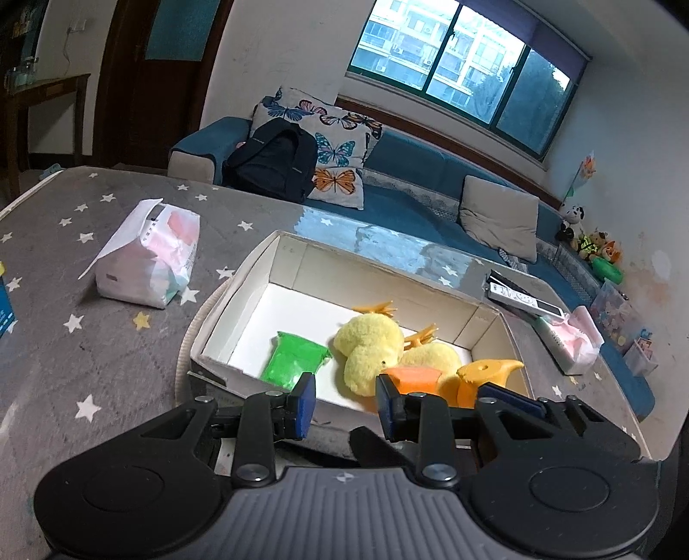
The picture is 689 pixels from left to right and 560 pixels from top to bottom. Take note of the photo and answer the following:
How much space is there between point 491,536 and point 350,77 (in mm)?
2426

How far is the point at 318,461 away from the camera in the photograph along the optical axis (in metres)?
0.23

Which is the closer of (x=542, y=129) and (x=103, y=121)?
(x=103, y=121)

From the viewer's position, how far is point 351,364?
10.59 inches

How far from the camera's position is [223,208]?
461mm

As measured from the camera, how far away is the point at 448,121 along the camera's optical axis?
2.07 meters

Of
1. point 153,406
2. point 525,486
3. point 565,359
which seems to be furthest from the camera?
point 565,359

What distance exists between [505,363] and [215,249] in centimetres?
35.0

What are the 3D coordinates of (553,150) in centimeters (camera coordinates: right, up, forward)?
(190.4, 141.0, 224.4)

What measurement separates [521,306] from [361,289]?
12.84 inches

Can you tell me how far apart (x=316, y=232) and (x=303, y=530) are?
0.48m

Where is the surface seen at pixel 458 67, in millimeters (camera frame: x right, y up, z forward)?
(899, 1898, 1943)

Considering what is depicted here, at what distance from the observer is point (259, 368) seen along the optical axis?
0.885ft

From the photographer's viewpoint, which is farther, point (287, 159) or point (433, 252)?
point (287, 159)

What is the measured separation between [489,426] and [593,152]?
2.87 metres

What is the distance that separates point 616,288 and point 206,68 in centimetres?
279.6

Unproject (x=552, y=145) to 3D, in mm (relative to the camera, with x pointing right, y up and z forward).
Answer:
(1917, 1469, 2255)

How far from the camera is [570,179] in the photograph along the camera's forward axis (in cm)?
205.0

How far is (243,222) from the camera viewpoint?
1.467ft

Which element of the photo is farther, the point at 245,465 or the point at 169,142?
the point at 169,142

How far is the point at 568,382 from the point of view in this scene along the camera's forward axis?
419mm

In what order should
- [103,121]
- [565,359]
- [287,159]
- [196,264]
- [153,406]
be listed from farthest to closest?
1. [103,121]
2. [287,159]
3. [565,359]
4. [196,264]
5. [153,406]

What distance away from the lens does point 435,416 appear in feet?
0.28
